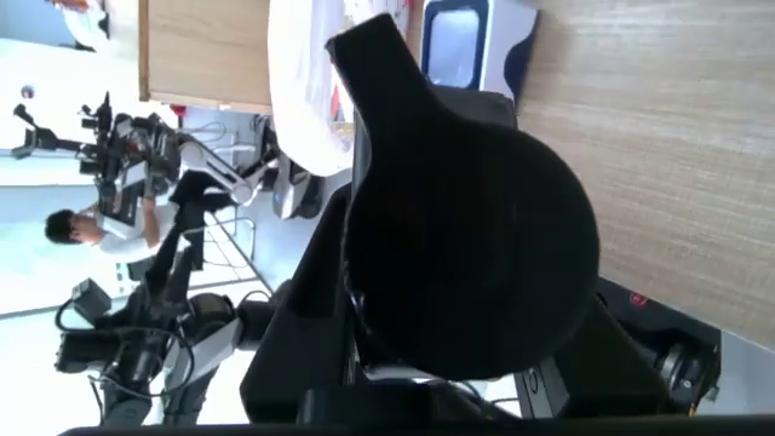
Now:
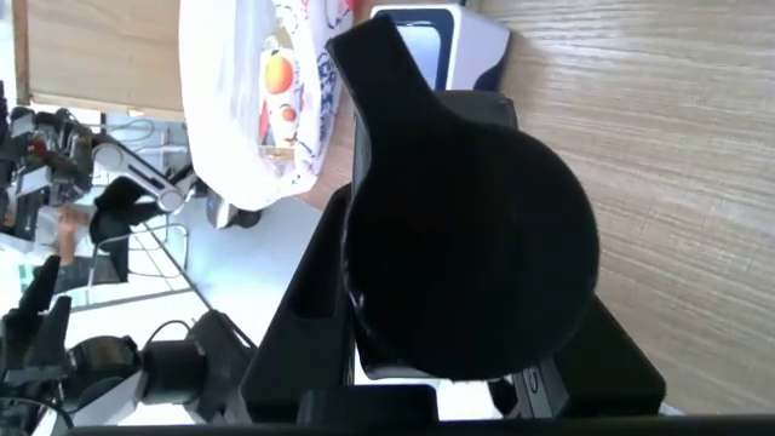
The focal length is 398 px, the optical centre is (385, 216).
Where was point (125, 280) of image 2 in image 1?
[200, 268]
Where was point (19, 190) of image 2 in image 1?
[124, 182]
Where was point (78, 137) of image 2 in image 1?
[167, 137]
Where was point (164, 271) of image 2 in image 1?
[232, 262]
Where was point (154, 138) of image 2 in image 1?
[225, 139]
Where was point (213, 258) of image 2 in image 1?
[277, 249]
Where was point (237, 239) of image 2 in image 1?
[300, 229]
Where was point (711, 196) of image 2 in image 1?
[695, 127]
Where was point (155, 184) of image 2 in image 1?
[229, 178]
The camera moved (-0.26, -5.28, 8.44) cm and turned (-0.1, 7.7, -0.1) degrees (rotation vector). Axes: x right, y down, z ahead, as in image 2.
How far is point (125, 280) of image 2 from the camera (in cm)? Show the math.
Match in image 1: (200, 268)
Lens distortion: small
Corrected for the turn = (200, 268) rotated by (0.1, -7.7, 0.1) degrees = (130, 271)
Shift in y = 271 − 280 = -9 px, too small to triangulate
Estimated depth ≈ 283.1 cm
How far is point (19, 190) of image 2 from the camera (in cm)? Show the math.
Match in image 1: (124, 182)
Lens distortion: small
Corrected for the turn = (124, 182) rotated by (0.1, -7.7, 0.1) degrees = (40, 177)
Shift in x = 40 − 19 = 21 px
Pixels from centre = 40 − 385 = -345 px
Depth = (focal length × move right − pixels from centre × move ahead) / shift = (398 × (-0.26) − (-345) × 8.44) / 21 = (-103.48 − (-2911.8)) / 21 = 2808.32 / 21 = 133.7 cm
